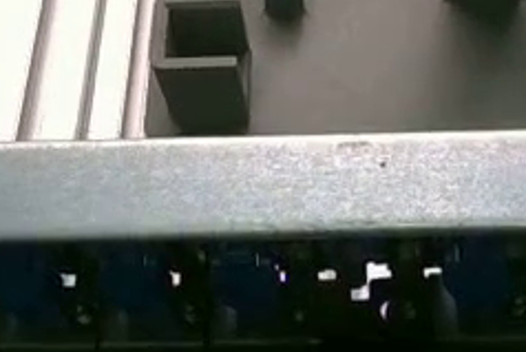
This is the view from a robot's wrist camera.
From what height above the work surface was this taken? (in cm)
28.8 centimeters

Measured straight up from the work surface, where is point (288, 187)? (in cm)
17.0 centimeters

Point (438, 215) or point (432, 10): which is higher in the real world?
point (438, 215)

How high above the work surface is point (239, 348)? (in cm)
12.4 centimeters

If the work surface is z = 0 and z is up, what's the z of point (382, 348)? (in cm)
12.2 centimeters

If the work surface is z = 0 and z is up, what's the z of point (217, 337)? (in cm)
12.7 centimeters

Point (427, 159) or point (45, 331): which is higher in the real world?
point (427, 159)

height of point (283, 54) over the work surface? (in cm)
0.0 centimeters

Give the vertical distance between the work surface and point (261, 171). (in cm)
17.0 centimeters

